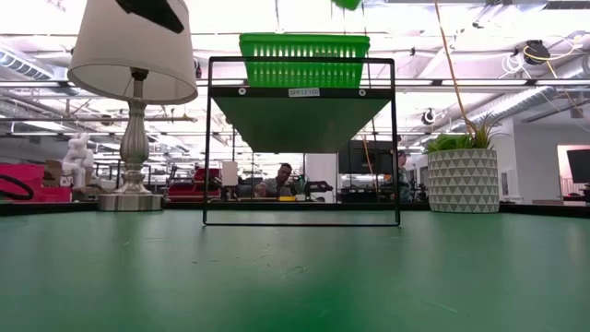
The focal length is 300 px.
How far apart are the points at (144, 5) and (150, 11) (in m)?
0.008
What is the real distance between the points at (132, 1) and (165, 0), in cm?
3.6
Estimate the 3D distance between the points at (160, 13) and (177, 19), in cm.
1.9
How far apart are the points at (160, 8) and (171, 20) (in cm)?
1.6
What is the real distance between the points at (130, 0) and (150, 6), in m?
0.021
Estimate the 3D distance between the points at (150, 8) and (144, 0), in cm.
1.0
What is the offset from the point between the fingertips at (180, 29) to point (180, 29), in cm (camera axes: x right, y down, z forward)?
-0.1, 0.0, 0.3
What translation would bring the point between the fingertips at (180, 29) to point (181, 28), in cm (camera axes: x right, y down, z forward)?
0.3, 0.1, -0.5
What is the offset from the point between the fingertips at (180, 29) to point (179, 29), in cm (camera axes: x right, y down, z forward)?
0.1, 0.4, -0.5
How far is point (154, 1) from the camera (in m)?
0.352
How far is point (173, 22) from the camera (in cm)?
36.8
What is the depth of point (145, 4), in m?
0.348
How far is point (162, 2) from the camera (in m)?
0.355
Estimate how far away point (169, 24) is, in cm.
36.7
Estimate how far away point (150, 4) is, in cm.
35.1
